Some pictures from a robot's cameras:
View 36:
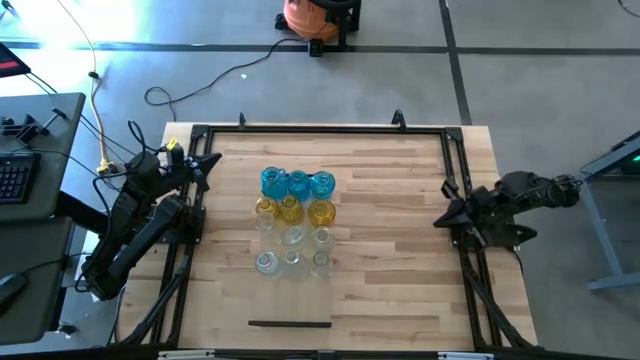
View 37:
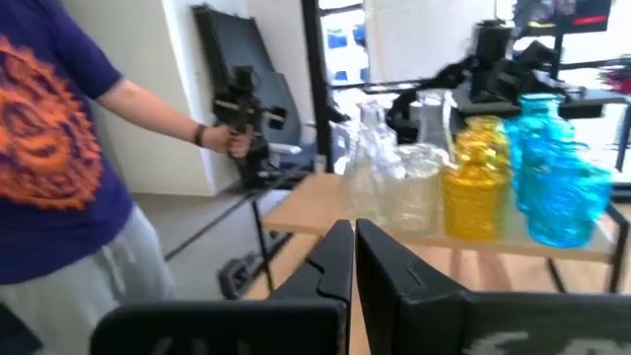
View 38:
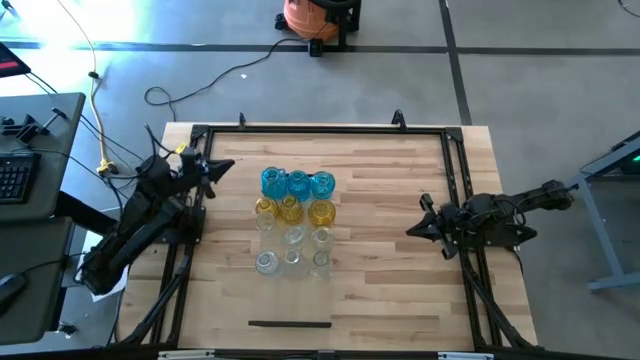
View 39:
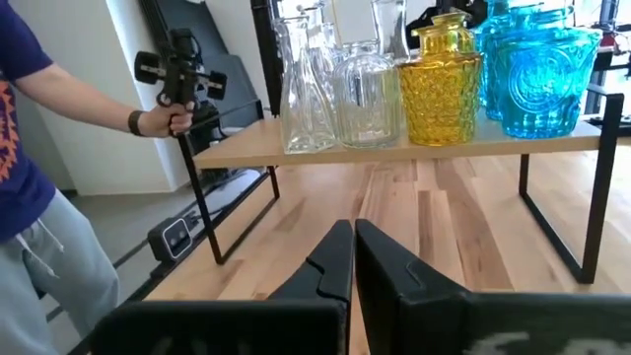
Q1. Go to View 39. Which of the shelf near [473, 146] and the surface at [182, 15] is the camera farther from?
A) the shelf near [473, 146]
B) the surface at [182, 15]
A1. B)

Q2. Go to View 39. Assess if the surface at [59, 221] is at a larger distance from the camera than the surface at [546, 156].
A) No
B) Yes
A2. B)

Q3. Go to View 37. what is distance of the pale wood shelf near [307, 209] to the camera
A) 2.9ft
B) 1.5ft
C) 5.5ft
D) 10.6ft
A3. B)

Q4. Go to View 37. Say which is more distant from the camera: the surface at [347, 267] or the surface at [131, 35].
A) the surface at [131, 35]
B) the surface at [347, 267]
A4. A)

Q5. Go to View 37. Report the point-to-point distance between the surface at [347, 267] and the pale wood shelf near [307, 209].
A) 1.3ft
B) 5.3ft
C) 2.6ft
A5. A)

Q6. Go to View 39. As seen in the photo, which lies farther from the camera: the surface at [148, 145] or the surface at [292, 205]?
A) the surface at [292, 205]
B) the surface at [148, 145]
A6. B)

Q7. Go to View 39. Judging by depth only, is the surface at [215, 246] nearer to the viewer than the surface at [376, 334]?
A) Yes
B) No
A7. B)

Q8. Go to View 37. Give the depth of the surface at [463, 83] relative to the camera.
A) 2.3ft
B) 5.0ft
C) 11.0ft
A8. A)

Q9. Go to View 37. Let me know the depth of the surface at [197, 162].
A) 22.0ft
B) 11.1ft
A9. B)

